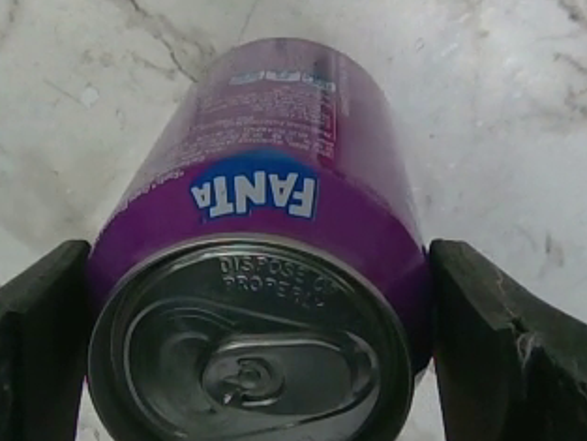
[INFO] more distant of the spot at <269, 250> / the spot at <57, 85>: spot at <57, 85>
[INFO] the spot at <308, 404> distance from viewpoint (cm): 12.4
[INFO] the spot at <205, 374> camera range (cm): 12.2
